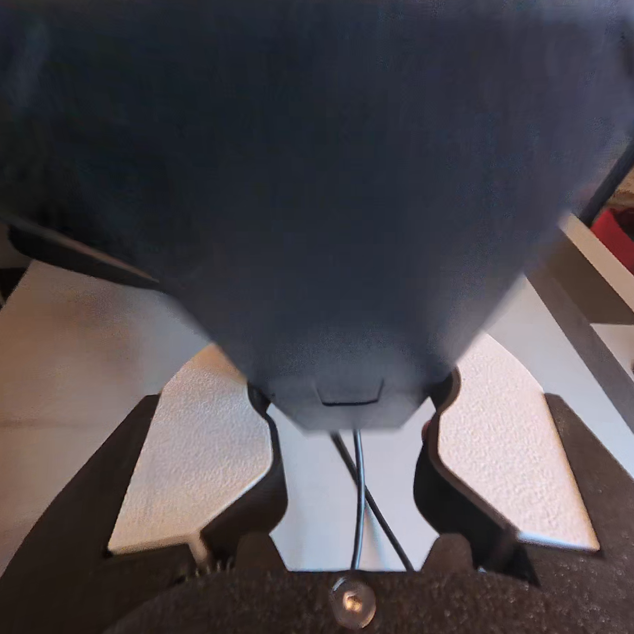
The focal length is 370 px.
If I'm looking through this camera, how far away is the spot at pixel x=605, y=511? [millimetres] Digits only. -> 58
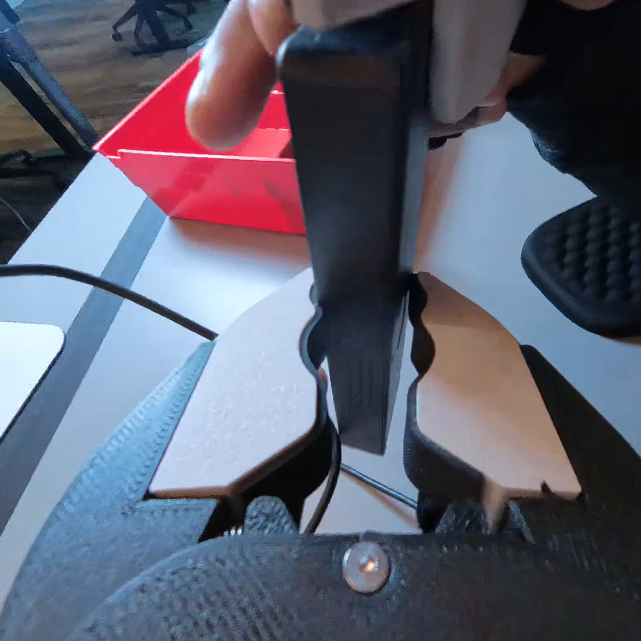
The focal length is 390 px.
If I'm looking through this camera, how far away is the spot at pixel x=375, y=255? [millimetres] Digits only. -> 86
